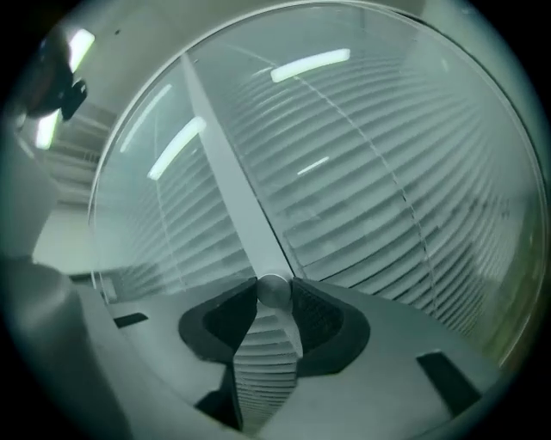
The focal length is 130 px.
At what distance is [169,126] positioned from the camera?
27.6 cm

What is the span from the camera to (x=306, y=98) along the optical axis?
194 mm

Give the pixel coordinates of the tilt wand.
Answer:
(274, 289)
